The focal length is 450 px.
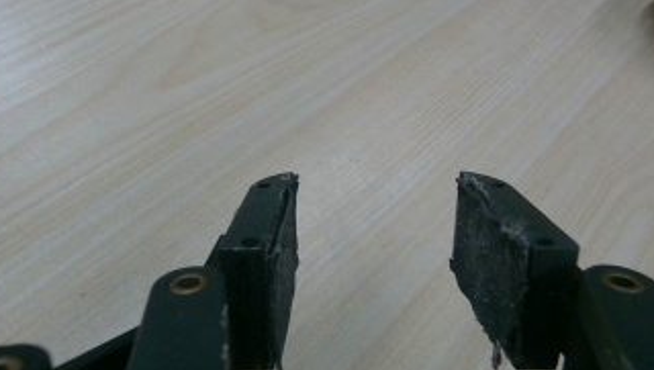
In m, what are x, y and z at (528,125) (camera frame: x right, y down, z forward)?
(0.092, -0.027, 0.198)

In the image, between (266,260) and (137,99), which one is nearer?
(266,260)

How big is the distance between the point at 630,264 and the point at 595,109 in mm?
80

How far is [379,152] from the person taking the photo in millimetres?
183

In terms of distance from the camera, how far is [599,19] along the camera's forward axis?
0.245 metres

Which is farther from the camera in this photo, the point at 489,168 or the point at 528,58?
the point at 528,58

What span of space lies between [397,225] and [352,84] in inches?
2.80

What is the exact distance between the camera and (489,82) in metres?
0.210

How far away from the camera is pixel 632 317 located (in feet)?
0.195

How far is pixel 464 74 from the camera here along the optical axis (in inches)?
8.30

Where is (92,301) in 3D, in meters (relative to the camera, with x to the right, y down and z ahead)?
(-0.074, 0.037, 0.142)

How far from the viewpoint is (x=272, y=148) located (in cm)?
17.8

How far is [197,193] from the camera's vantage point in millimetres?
165

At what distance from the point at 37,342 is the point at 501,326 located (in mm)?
131

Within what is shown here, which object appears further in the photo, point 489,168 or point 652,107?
point 652,107

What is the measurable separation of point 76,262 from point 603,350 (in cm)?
14.9

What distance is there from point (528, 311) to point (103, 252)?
133 mm

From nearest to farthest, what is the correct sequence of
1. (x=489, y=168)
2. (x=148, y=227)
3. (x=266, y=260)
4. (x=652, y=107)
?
(x=266, y=260)
(x=148, y=227)
(x=489, y=168)
(x=652, y=107)

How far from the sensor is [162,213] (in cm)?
16.0

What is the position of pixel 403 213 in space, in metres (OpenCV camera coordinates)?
(0.029, 0.011, 0.169)

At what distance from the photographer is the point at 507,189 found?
0.091 metres

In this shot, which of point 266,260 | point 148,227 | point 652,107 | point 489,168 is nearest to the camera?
point 266,260

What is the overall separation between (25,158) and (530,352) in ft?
0.577
